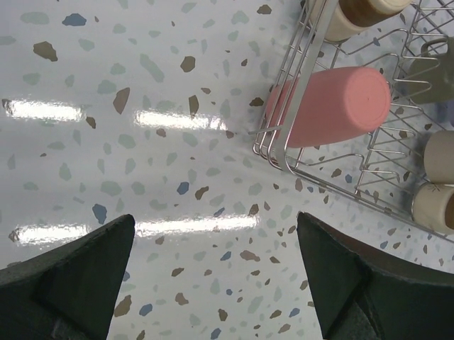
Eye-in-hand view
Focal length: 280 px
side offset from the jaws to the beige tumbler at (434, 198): 0.31 m to the right.
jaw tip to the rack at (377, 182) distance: 0.37 m.
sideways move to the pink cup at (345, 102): 0.10 m to the right.
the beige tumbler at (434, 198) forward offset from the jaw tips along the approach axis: 0.15 m.
